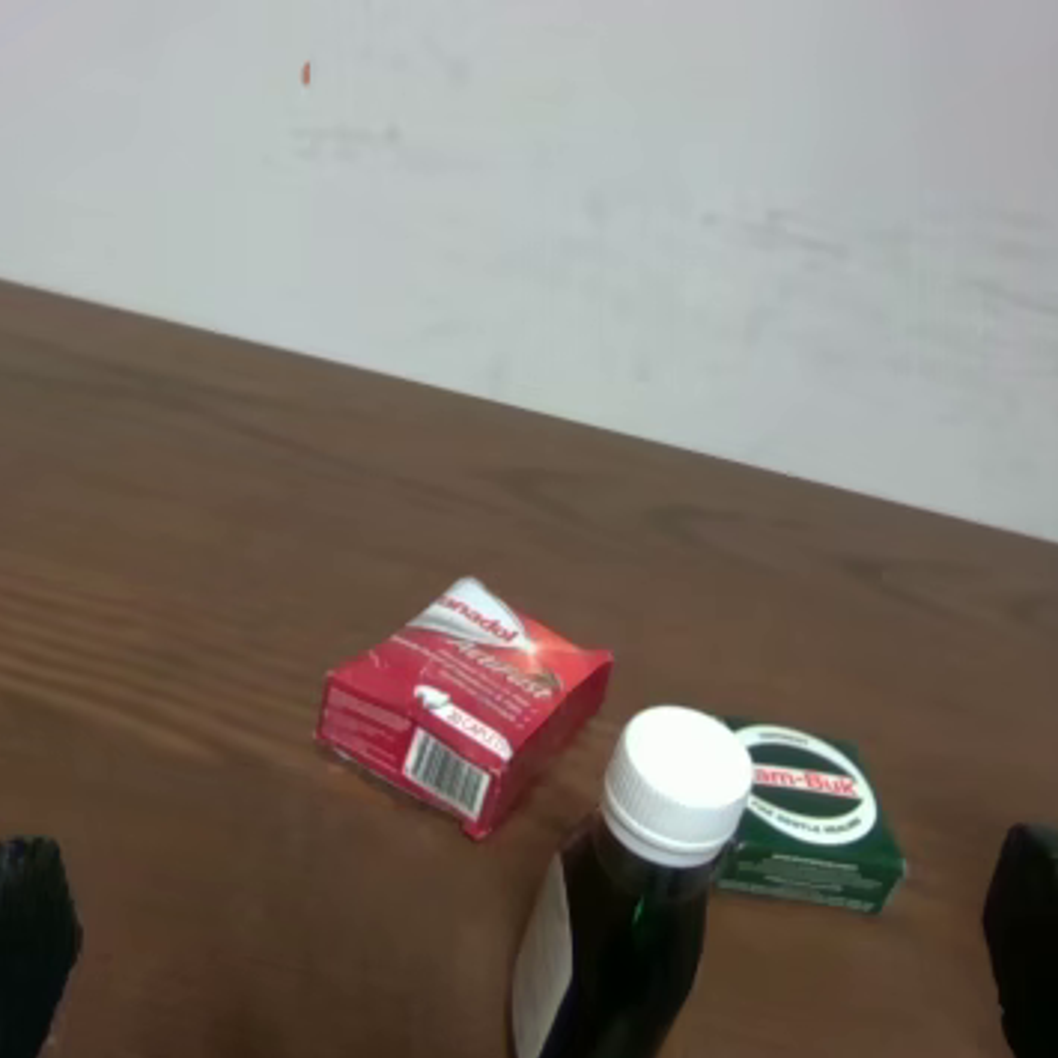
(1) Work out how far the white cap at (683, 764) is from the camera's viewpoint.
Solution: about 8.0 inches
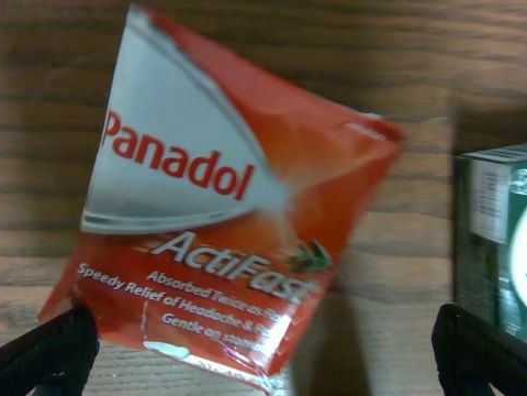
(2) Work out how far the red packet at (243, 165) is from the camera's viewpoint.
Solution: about 3.4 inches
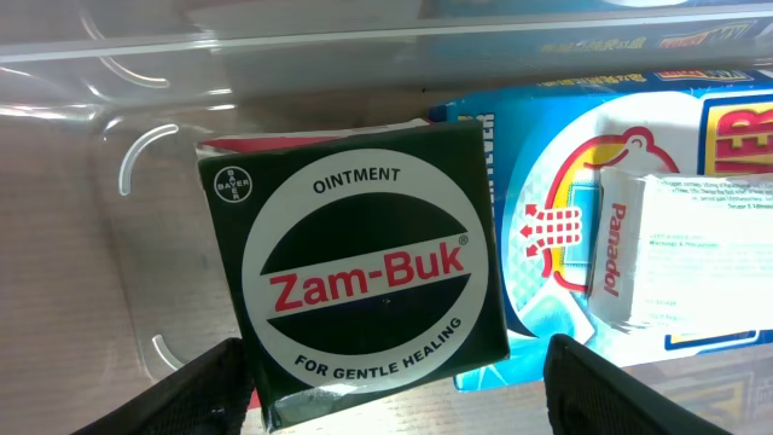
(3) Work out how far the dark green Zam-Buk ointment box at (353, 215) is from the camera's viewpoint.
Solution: about 3.3 inches
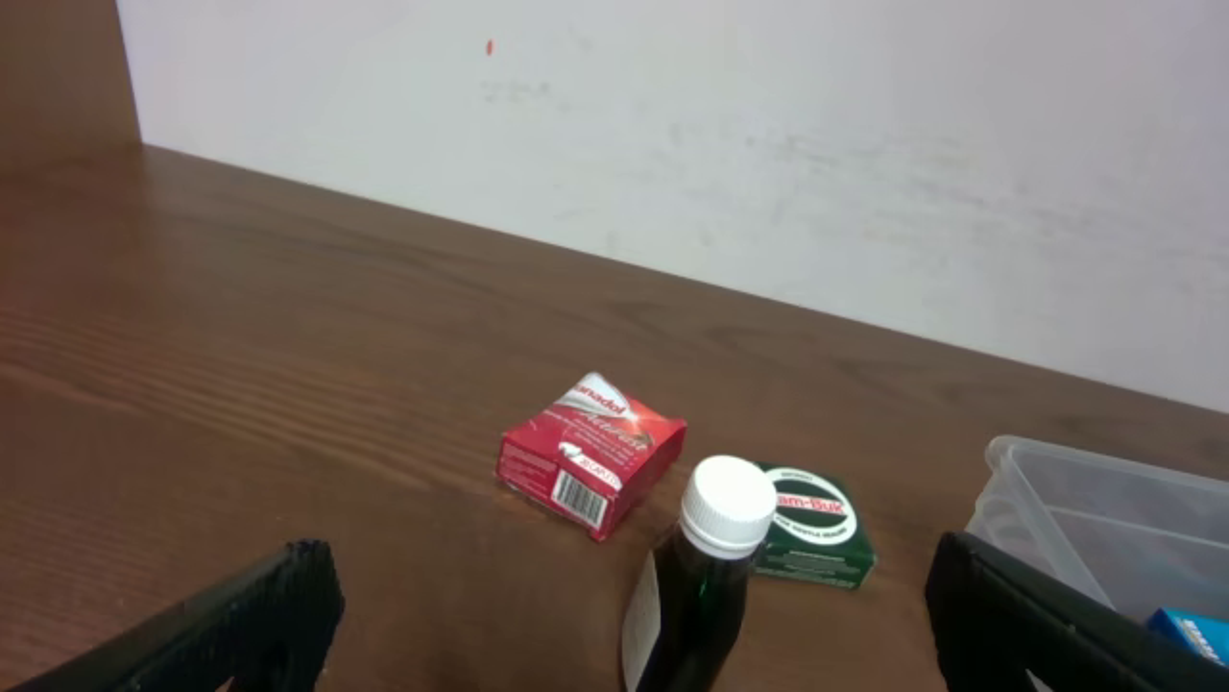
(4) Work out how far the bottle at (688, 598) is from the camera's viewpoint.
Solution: about 8.4 inches
